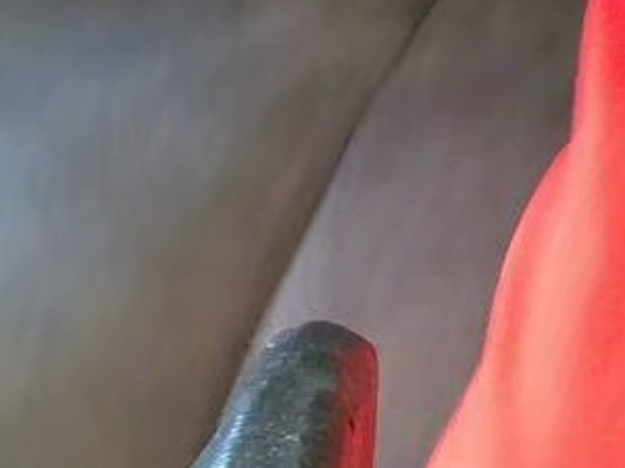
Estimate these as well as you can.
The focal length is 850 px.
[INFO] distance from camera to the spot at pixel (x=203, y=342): 41.7 cm.
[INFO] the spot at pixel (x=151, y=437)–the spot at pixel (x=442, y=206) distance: 17.7 cm.
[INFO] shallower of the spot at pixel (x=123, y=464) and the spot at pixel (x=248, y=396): The spot at pixel (x=248, y=396).
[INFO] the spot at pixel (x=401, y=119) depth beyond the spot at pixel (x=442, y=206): 6.7 cm.
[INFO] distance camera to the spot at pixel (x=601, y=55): 32.4 cm.
